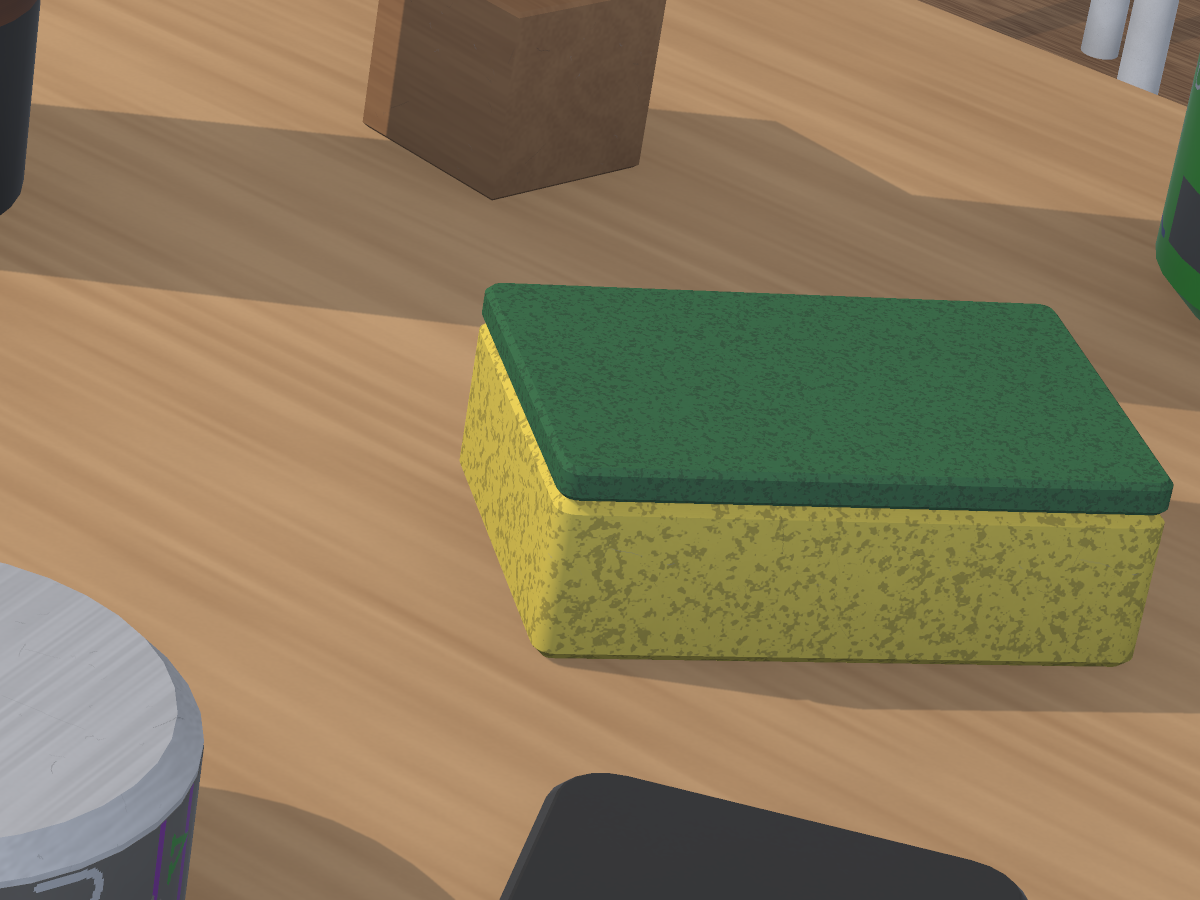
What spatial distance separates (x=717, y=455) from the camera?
2.172 ft

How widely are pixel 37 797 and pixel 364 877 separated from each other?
7.2 cm

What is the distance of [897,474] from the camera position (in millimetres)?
665

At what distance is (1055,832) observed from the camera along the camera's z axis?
25.37 inches

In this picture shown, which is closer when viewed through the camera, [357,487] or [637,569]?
[637,569]

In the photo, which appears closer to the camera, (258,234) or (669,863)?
(669,863)

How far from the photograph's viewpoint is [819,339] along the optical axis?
2.315 ft

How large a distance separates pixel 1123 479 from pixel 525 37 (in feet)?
0.607

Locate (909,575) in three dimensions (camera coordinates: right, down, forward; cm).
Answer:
(5.0, 2.0, 67.4)

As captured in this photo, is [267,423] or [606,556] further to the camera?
[267,423]

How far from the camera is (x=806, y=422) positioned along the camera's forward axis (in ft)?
2.221

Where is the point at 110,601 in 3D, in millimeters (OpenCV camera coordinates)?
(-77, 24, 664)

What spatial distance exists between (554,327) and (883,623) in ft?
0.242

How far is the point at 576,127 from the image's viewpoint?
0.830m

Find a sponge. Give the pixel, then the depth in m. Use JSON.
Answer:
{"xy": [807, 479], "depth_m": 0.661}

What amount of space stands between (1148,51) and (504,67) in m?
1.924

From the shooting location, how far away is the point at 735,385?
0.685 meters

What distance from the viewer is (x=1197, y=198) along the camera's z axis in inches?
31.89
